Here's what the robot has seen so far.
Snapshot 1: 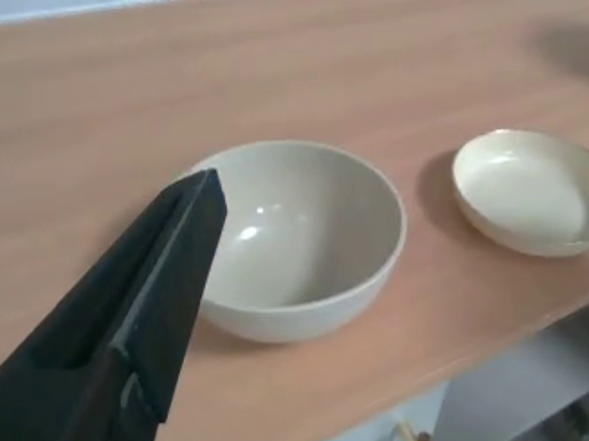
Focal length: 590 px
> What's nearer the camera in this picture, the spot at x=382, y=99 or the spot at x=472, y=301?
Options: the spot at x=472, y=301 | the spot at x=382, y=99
the spot at x=472, y=301
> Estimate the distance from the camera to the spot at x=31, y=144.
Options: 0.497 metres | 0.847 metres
0.497 metres
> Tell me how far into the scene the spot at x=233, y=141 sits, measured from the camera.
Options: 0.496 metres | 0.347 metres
0.496 metres
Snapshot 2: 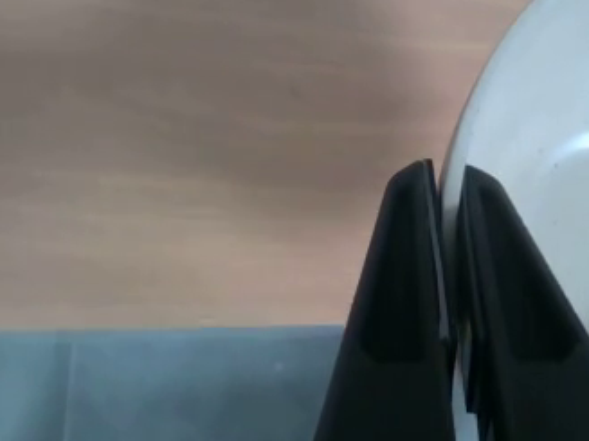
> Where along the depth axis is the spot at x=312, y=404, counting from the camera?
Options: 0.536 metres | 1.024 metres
1.024 metres
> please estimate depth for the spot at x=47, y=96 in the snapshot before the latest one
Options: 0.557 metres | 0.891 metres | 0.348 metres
0.557 metres
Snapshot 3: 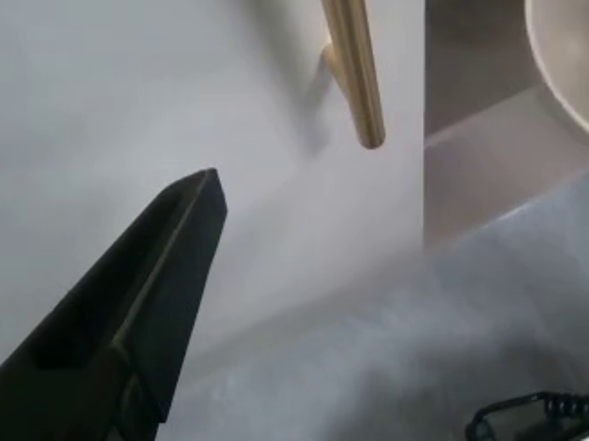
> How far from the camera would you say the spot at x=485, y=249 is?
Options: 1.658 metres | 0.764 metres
0.764 metres
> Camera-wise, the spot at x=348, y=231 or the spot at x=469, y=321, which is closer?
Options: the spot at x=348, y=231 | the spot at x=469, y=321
the spot at x=348, y=231
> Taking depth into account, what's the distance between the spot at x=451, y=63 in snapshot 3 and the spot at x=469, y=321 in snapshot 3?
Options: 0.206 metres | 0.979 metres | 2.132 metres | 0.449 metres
0.449 metres
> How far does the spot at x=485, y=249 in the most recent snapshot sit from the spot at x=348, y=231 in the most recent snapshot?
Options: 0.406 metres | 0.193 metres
0.406 metres
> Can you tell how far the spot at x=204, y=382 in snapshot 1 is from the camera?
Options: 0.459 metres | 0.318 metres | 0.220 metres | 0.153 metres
0.318 metres
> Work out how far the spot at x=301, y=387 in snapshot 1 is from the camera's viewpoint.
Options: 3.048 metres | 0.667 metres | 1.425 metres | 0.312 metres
0.312 metres
